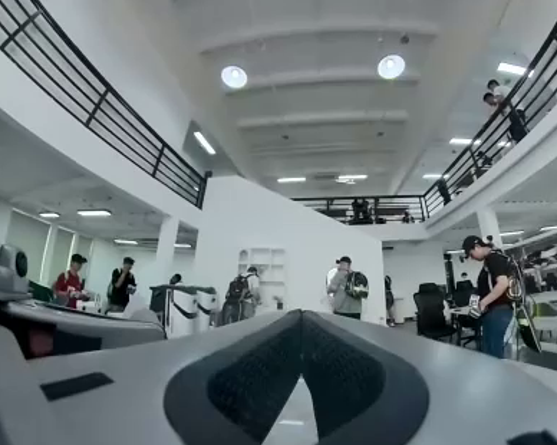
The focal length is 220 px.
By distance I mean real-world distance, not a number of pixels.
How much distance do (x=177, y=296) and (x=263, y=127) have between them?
20.066ft

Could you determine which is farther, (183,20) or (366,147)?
(366,147)

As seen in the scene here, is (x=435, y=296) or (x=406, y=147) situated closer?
(x=435, y=296)

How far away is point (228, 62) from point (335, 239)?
545.4cm

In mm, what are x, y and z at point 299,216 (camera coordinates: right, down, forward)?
(465, -144, 4874)

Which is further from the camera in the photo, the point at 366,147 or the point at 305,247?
the point at 366,147

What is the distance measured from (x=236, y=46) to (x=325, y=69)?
2.479 metres

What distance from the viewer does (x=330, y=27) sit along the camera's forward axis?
3841mm

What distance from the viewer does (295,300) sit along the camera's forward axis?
4291 mm

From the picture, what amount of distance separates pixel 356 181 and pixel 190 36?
8709 millimetres

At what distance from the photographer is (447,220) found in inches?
173.33

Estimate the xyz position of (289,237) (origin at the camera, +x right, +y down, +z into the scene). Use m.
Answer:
(0.231, 0.333, 4.754)

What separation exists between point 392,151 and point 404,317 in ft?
20.703

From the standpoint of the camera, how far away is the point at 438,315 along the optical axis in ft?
10.078

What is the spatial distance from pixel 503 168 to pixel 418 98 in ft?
13.342

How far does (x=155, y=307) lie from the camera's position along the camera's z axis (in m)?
3.431

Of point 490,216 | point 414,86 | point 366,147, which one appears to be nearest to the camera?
point 490,216

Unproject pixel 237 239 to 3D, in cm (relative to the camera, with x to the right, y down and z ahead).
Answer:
(-93.7, 37.9, 497.1)

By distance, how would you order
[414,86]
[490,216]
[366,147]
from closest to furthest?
[490,216]
[414,86]
[366,147]

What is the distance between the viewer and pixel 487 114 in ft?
15.240

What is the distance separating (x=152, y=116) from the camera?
4.053 meters

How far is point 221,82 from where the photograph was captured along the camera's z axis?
18.815ft

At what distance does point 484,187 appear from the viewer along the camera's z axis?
2948 mm
